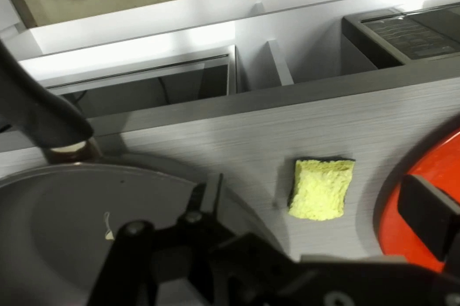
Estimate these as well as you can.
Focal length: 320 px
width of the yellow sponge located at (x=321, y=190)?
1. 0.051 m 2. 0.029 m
1.
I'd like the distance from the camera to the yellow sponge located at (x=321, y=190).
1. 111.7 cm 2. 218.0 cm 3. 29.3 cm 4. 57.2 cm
3.
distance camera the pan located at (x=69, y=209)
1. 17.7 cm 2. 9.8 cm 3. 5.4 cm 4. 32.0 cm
4.
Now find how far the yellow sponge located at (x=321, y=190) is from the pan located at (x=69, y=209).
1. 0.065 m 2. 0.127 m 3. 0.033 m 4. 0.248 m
4.
